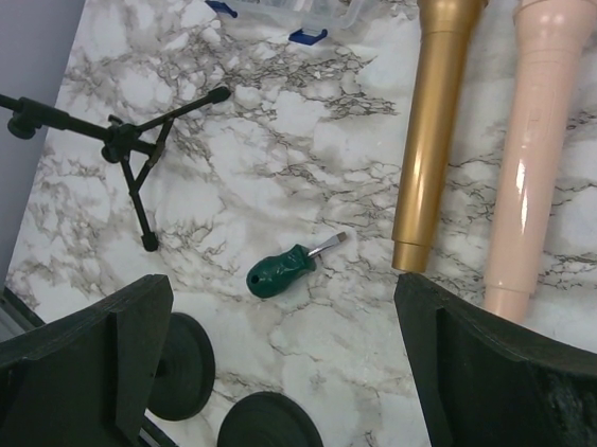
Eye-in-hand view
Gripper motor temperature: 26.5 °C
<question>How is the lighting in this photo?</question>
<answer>Fairly dim and even, but clear.</answer>
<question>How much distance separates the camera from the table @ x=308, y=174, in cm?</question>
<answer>38.3</answer>
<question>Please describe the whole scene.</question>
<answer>A white and grey marble-patterned surface is seen from above, with a small green-handled screwdriver in the middle and two long cylinders, one gold and one pink, on the right. A black tripod-like stand and some round black pieces are on the left, and part of a clear plastic container with blue clips shows at the top. Dark gripper fingers reach in from the bottom corners.</answer>
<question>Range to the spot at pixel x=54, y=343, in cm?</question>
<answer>8.5</answer>
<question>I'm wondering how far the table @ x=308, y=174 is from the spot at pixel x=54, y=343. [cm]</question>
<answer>31.2</answer>
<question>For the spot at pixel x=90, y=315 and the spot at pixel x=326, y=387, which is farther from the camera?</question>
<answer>spot at pixel x=326, y=387</answer>
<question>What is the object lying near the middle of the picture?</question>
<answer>It is a short flat-head screwdriver with a dark green handle.</answer>
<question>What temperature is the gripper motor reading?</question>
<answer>The gripper motor is reading 26.5 °C.</answer>
